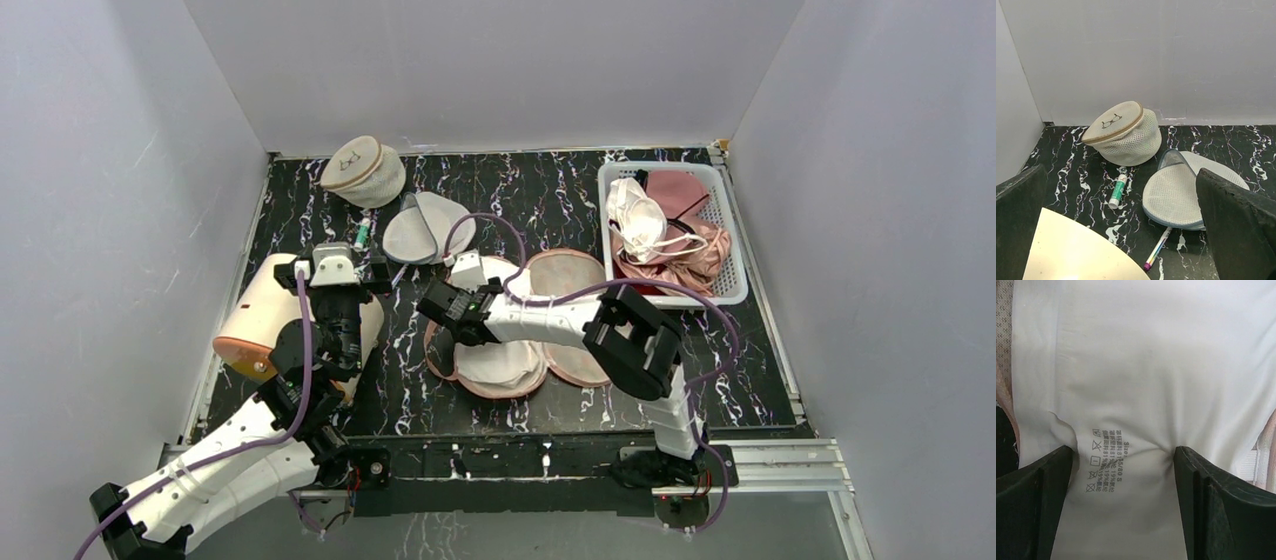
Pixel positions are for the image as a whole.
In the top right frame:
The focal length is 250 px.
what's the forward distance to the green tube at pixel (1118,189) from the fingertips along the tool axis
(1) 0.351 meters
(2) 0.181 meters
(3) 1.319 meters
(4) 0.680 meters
(2)
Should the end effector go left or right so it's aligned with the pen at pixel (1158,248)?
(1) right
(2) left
(1)
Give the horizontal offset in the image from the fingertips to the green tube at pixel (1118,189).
Left: 0.009 meters.
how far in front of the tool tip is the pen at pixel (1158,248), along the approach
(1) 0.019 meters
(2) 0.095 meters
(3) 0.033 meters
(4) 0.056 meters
(4)
